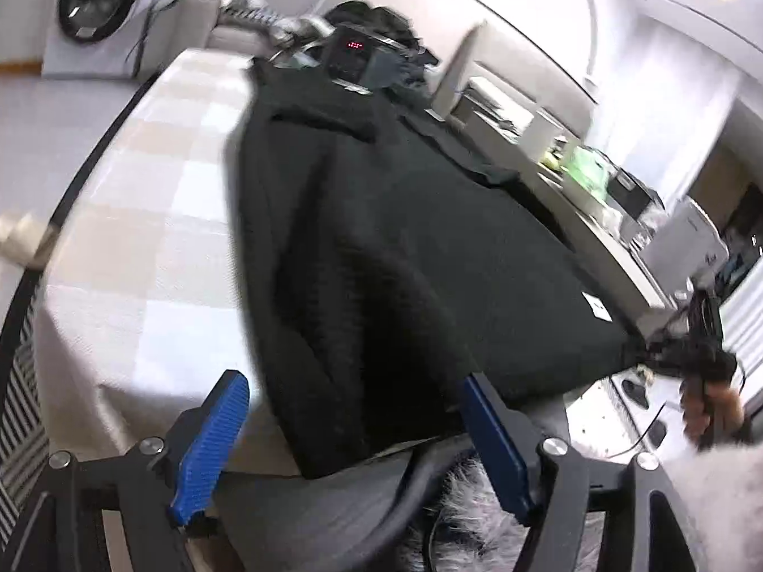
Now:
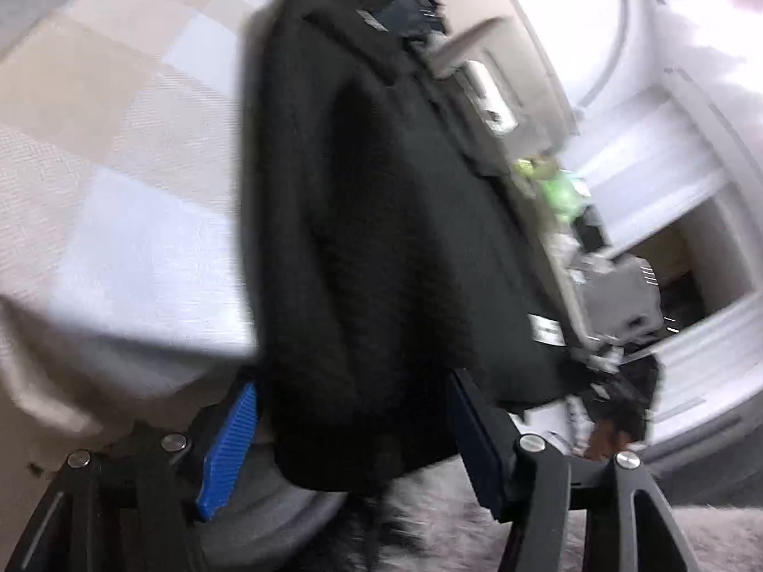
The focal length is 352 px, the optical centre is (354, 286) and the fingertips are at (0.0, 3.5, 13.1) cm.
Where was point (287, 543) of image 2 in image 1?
[366, 554]
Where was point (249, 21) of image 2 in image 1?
[227, 146]
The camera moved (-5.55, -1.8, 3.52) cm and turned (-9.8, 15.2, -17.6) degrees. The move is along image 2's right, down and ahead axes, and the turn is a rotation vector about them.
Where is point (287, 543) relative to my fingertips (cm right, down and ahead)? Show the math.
Match in image 1: (366, 554)
Lens distortion: large, but it mostly cancels out here
Without the rotation = (366, 554) rotated by (9.8, -15.2, 17.6) degrees = (206, 459)
Parallax in y = 459 − 543 = -84 px
Pixels from centre = 459 − 286 = 173 px
Depth = (focal length × move down − pixels from centre × move ahead) / parallax = (352 × (-1.8) − 173 × 3.52) / (-84) = (-633.6 − 608.96) / (-84) = -1242.56 / (-84) = 14.8 cm
Right of the camera ≈ -3.5 cm
Down from the camera ≈ 13.7 cm
Offset = (right, down, depth) − fingertips = (-3.5, 13.7, 14.8) − (0.0, 3.5, 13.1) = (-3.5, 10.2, 1.7) cm
Between the fingers? no
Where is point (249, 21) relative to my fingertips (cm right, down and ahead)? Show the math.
Match in image 1: (227, 146)
Lens distortion: too large to triangulate
Estimated depth ≈ 18.6 cm
Right of the camera ≈ -7.3 cm
Down from the camera ≈ -18.5 cm
Offset = (right, down, depth) − fingertips = (-7.3, -18.5, 18.6) − (0.0, 3.5, 13.1) = (-7.3, -22.0, 5.5) cm
Between the fingers? no
